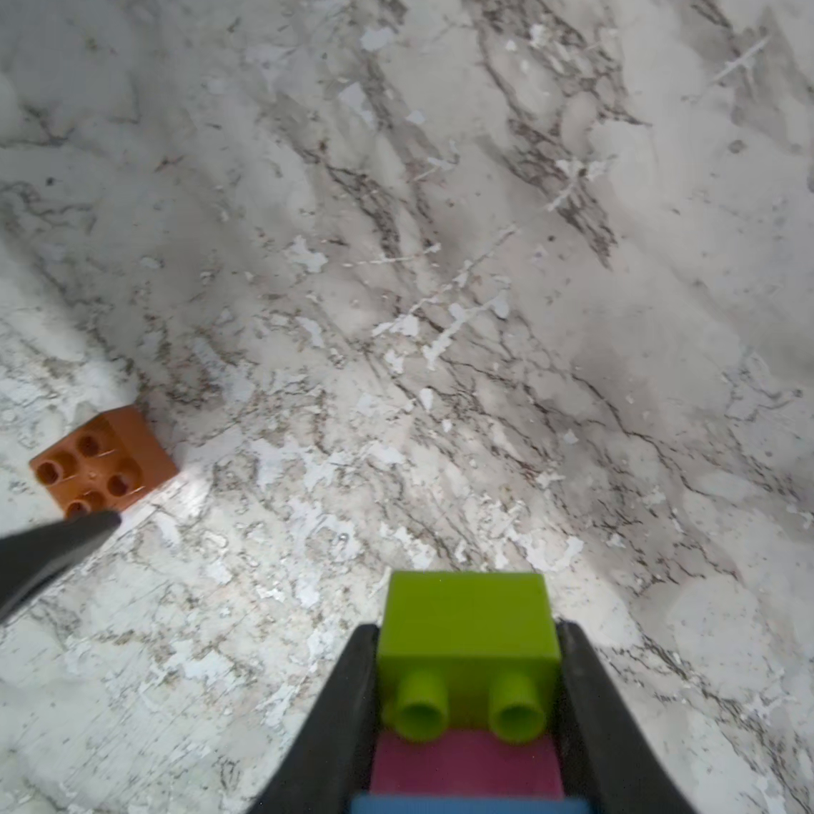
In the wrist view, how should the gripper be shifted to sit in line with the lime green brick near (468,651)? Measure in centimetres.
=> Shift 0.2 cm to the right and 1.5 cm up.
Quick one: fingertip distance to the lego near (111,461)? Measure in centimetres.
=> That's about 14.5 cm.
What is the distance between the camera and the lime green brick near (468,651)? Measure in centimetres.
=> 8.0 cm.
